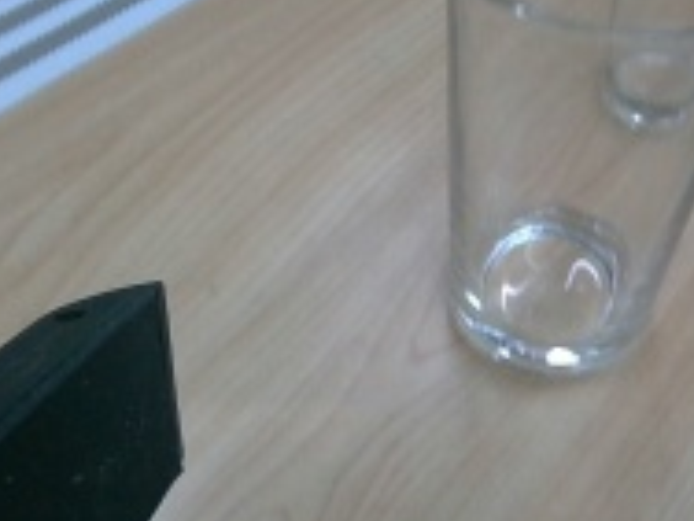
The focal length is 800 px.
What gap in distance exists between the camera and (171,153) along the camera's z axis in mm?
278

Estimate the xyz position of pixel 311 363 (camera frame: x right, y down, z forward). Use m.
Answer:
(-0.009, 0.028, 0.221)

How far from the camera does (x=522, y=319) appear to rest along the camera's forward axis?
19.4cm

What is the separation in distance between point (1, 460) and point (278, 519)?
135 millimetres

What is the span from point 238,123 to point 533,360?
0.137 meters

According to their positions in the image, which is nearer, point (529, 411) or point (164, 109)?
point (529, 411)

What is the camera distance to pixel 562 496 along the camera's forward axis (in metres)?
0.190

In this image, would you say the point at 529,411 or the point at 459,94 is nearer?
the point at 459,94

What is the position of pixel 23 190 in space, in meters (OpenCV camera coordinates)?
(-0.100, -0.022, 0.271)

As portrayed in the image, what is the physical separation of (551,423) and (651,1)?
0.349 ft

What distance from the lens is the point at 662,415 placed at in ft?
0.661

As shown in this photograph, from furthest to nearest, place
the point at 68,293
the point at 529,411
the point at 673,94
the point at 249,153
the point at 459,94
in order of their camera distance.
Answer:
1. the point at 249,153
2. the point at 68,293
3. the point at 529,411
4. the point at 459,94
5. the point at 673,94

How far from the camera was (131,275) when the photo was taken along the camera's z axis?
0.805 feet

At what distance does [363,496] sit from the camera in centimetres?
19.6

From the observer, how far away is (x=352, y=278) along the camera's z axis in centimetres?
23.8

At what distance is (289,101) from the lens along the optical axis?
0.951 feet

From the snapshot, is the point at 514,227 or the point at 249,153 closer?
the point at 514,227

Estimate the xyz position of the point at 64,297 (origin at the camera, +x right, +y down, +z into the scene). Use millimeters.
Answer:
(-79, 11, 242)

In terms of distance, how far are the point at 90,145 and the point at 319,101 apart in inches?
3.03

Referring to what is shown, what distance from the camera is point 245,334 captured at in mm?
229

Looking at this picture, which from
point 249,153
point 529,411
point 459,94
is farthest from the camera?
point 249,153

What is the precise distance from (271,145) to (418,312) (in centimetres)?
8.4

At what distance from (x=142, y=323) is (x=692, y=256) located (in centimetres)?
19.3
